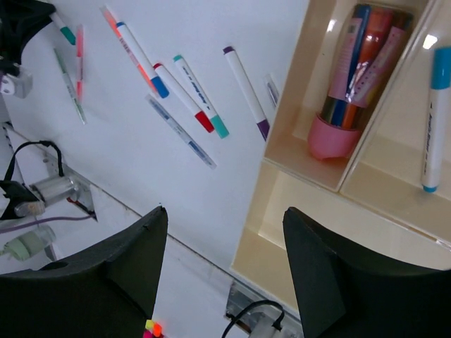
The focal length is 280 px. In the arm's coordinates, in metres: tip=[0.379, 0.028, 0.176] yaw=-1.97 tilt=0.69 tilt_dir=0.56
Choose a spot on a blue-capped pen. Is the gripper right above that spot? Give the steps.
Blue-capped pen: pixel (435, 120)
Where the gripper would land: (314, 135)
Error right in the picture ≈ 0.088 m
Error up in the picture ≈ 0.020 m
Picture right, in the arm's axes = (cos(yaw), sin(yaw)) = (cos(-1.97), sin(-1.97)) = (-0.389, -0.921)
Picture up, in the arm's axes = (-sin(yaw), cos(yaw)) = (0.921, -0.389)
Move = error right × picture right + error up × picture up = 0.088 × (-0.389, -0.921) + 0.020 × (0.921, -0.389) = (-0.016, -0.089) m
New position = tip + move = (0.379, 0.028) + (-0.016, -0.089) = (0.363, -0.061) m
Distance to move = √((-0.016)² + (-0.089)²) = 0.090 m
Lined up (within 0.02 m)? 0.090 ≥ 0.02, so no
